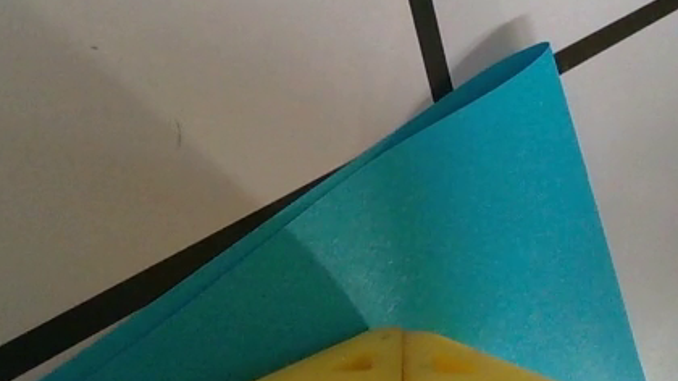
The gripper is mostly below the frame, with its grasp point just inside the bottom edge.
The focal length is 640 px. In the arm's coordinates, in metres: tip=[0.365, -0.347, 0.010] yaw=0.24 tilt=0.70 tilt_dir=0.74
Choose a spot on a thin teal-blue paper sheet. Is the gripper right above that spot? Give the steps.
Thin teal-blue paper sheet: at (457, 231)
Spot straight below the gripper: (390, 361)
Gap right in the picture ≈ 0.011 m
Gap up in the picture ≈ 0.019 m
Picture right, in the arm's axes = (cos(yaw), sin(yaw)) = (cos(0.24), sin(0.24)) = (0.971, 0.238)
Picture up, in the arm's axes = (-sin(yaw), cos(yaw)) = (-0.238, 0.971)
Move = gap right · picture right + gap up · picture up = 0.011 · (0.971, 0.238) + 0.019 · (-0.238, 0.971) = (0.006, 0.021) m
Target = tip + move = (0.365, -0.347) + (0.006, 0.021) = (0.371, -0.326) m
Length of the move = √(0.006² + 0.021²) = 0.022 m
Lined up (within 0.02 m)? 0.022 ≥ 0.02, so no
